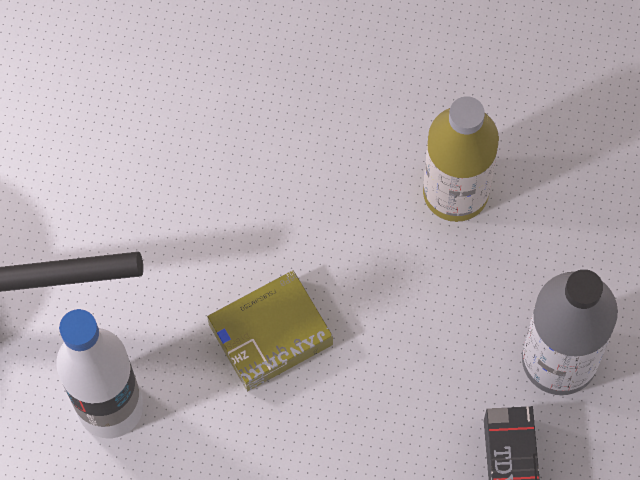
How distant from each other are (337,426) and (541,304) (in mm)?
236

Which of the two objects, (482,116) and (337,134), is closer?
(482,116)

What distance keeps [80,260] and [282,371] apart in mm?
216

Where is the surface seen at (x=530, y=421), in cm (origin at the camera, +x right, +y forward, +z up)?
(18.5, 173.3, -16.0)

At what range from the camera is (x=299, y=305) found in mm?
1786

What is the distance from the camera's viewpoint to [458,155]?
171.6 cm

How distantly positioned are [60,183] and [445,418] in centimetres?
42.7

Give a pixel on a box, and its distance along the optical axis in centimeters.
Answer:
[270,330], 177.8 centimeters

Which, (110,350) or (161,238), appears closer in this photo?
(110,350)

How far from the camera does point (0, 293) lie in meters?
1.82

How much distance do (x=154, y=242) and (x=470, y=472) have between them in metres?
0.36

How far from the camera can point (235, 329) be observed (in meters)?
1.78

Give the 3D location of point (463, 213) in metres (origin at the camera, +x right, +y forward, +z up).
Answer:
(0.133, 1.824, 0.025)

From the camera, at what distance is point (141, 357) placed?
5.906 feet

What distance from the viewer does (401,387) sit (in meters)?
1.79

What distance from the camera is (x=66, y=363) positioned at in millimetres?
1626

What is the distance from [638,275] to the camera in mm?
1822

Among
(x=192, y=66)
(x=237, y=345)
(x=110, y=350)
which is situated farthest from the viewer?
(x=192, y=66)
